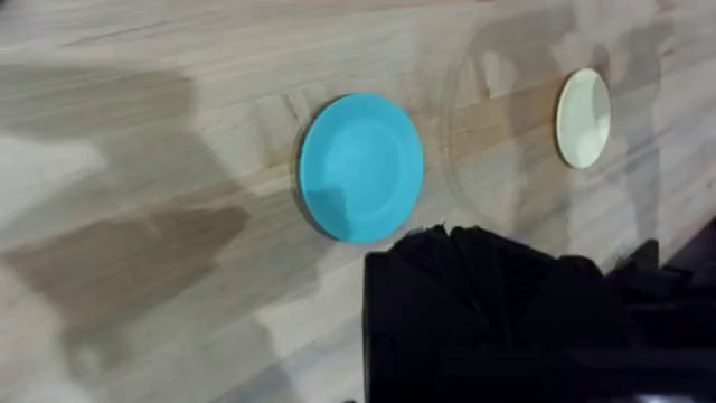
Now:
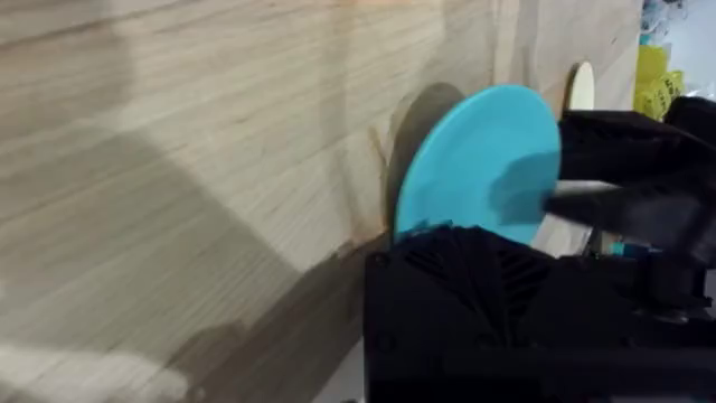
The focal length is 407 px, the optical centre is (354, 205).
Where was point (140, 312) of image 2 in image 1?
[124, 158]
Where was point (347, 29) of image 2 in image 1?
[263, 36]
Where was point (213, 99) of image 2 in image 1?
[169, 67]
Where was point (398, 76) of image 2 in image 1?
[311, 65]
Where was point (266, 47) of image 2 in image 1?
[203, 44]
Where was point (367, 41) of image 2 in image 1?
[280, 43]
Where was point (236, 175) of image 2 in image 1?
[181, 105]
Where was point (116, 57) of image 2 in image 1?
[122, 46]
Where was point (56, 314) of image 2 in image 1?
[88, 146]
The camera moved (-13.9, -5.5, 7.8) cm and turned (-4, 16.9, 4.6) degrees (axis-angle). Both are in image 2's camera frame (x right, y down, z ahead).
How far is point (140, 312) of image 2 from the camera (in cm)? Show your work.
Match in image 1: (124, 158)
Lens distortion: small
Without the rotation = (124, 158) rotated by (4, -16.9, -4.6) degrees = (-83, 142)
Shift in x = -83 - 140 = -223 px
Pixels from centre = -83 - 354 = -437 px
Depth = (focal length × move right - pixels from centre × move ahead) / shift = (407 × (-13.9) - (-437) × 7.8) / (-223) = (-5657.3 - (-3408.6)) / (-223) = -2248.7 / (-223) = 10.1 cm
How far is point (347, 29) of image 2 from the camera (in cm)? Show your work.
Match in image 1: (263, 36)
Lens distortion: small
Without the rotation = (263, 36) rotated by (4, -16.9, -4.6) degrees = (100, -9)
Shift in x = 100 - 347 = -247 px
Pixels from centre = 100 - 354 = -254 px
Depth = (focal length × move right - pixels from centre × move ahead) / shift = (407 × (-13.9) - (-254) × 7.8) / (-247) = (-5657.3 - (-1981.2)) / (-247) = -3676.1 / (-247) = 14.9 cm
